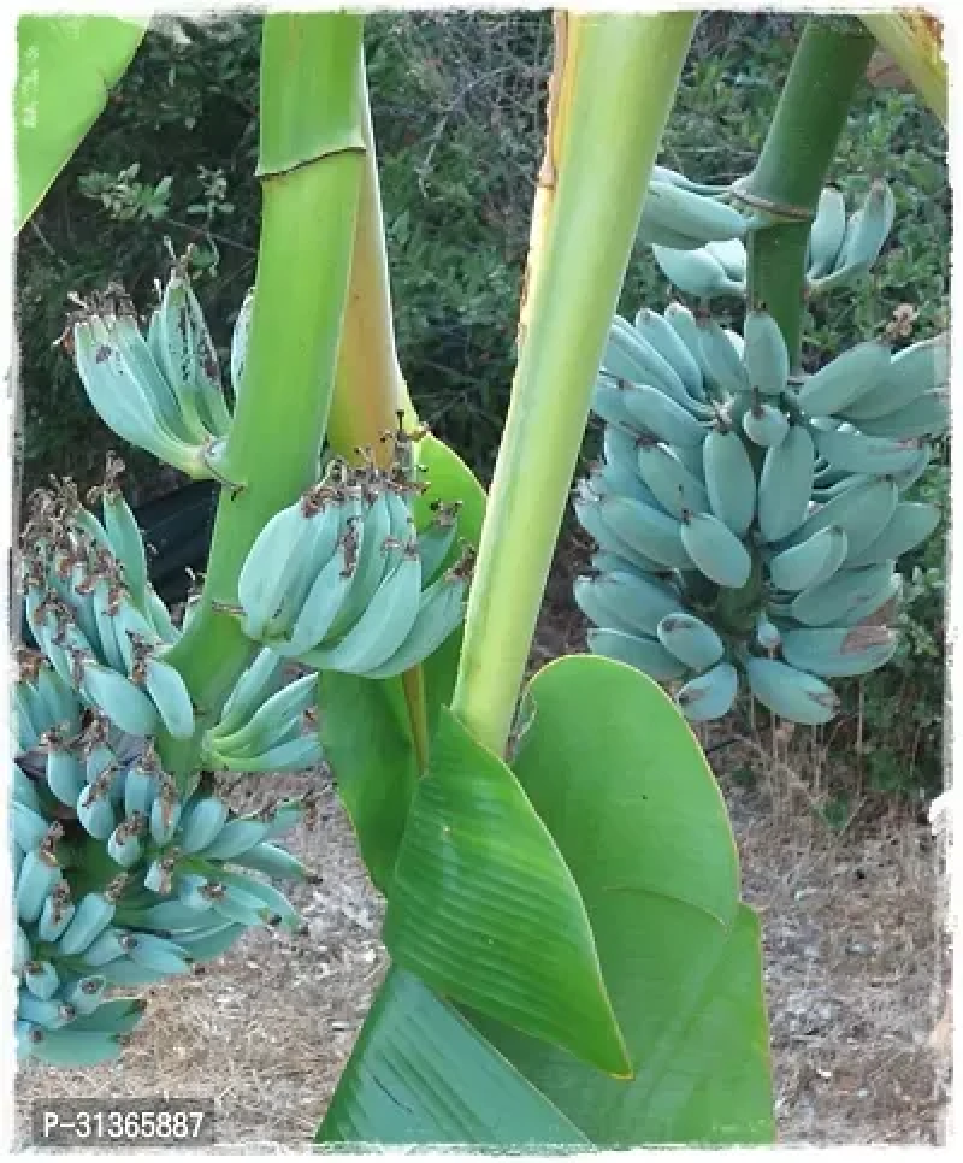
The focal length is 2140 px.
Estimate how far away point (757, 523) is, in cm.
203.2
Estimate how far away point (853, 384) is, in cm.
191.8
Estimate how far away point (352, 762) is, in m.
1.736
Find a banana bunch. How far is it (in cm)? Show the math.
Position in the image: (752, 506)
Endpoints: (709, 718), (781, 333)
Span in the image = √((781 - 709)² + (718 - 333)²) = 392 px
Actual span ≈ 37.2 cm
Depth = focal length × actual span / span in the image = 2140 × 37.2 / 392 = 203.1 cm
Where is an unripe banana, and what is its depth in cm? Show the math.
Position in the image: (188, 355)
Endpoints: (174, 266), (213, 434)
Span in the image = √((213 - 174)² + (434 - 266)²) = 172 px
Actual span ≈ 13.1 cm
Depth = focal length × actual span / span in the image = 2140 × 13.1 / 172 = 163.0 cm
